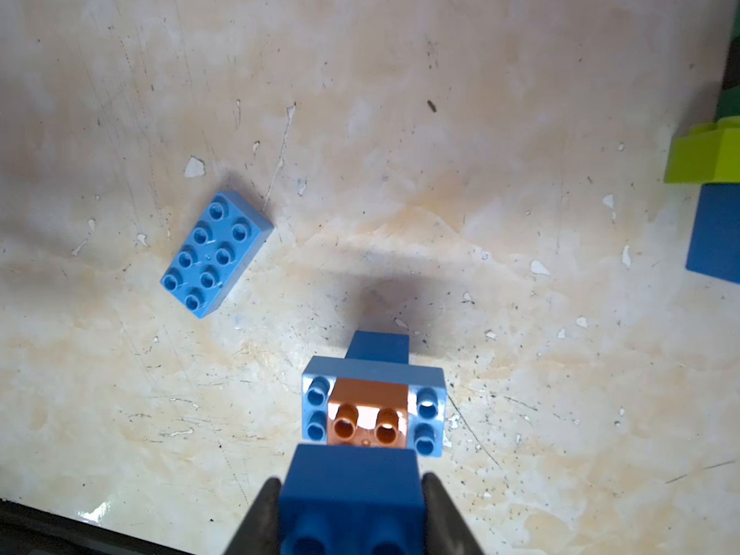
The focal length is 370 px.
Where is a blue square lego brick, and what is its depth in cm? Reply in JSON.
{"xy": [230, 233], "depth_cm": 19.7}
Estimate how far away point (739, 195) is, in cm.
15.5
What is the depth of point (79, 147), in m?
0.227
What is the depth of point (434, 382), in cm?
16.2
